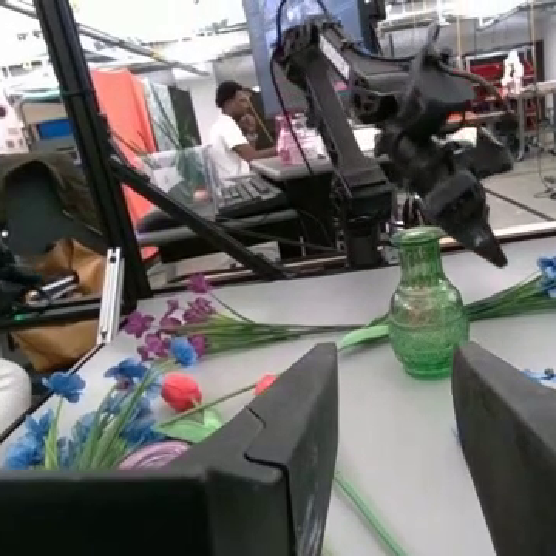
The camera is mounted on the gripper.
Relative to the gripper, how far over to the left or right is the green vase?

right by 6.0 cm

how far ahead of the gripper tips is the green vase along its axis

31.4 cm

